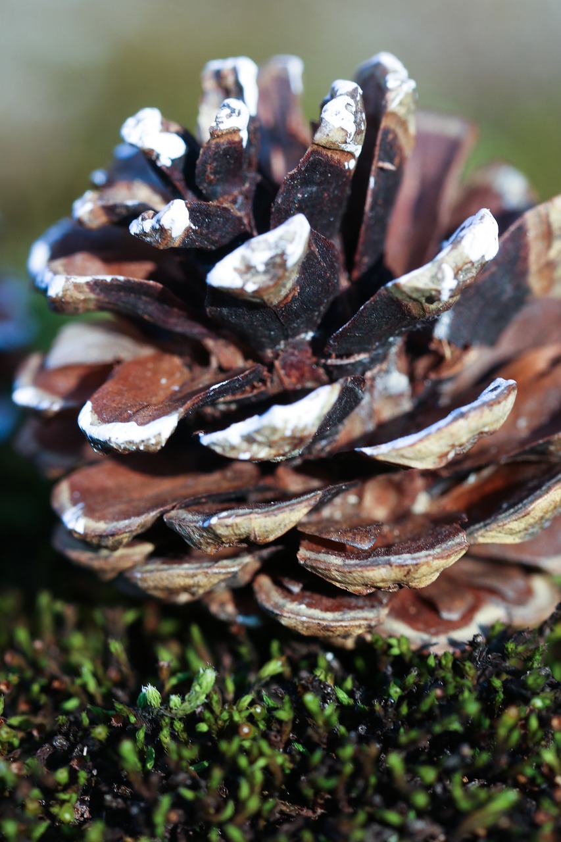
Ranking the white-tipped scale at x=275, y=429 and the point at x=181, y=300 by depth, the farther comes out as the point at x=181, y=300.
Ranking the point at x=461, y=264 and the point at x=472, y=569 by depth, the farther comes out as the point at x=472, y=569.
Going straight from the point at x=258, y=385 to the white-tipped scale at x=275, y=429 covers 16mm.
